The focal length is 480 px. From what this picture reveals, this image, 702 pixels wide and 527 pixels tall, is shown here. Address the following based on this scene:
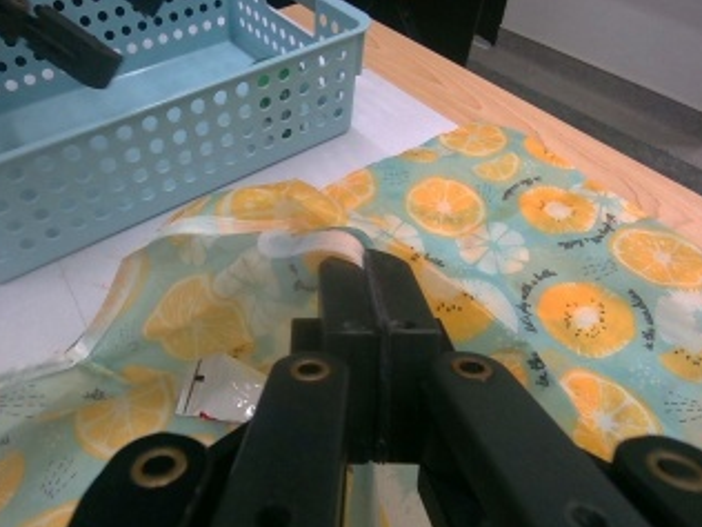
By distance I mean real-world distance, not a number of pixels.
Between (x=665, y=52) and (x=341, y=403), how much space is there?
1717mm

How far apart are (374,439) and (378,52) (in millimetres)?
484

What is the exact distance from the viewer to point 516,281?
28.1cm

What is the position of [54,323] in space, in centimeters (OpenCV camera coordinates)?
(-16.7, 3.4, 26.0)

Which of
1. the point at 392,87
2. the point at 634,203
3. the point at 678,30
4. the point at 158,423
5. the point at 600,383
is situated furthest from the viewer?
the point at 678,30

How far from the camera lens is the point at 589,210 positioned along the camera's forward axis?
314mm

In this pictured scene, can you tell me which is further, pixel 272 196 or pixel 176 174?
pixel 176 174

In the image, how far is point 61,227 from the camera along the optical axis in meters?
0.27

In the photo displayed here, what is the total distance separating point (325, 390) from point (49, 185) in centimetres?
25.0

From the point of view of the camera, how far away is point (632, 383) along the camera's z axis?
0.795ft

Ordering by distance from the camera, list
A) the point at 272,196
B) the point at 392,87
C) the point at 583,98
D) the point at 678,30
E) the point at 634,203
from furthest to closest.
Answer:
the point at 583,98, the point at 678,30, the point at 392,87, the point at 634,203, the point at 272,196

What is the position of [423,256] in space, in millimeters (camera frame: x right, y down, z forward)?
(42, -4, 288)

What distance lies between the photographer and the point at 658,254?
0.29 m

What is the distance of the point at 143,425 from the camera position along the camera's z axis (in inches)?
8.60

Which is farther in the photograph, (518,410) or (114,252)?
(114,252)

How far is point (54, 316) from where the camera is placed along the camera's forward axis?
0.862ft

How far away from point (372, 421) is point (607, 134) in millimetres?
1616

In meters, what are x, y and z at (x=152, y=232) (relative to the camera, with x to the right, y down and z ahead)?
(-0.130, -0.020, 0.307)

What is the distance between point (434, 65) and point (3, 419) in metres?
0.45

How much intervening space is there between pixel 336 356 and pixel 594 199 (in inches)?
11.62

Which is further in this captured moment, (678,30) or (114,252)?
(678,30)

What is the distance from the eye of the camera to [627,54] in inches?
58.39

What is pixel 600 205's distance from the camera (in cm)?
31.7
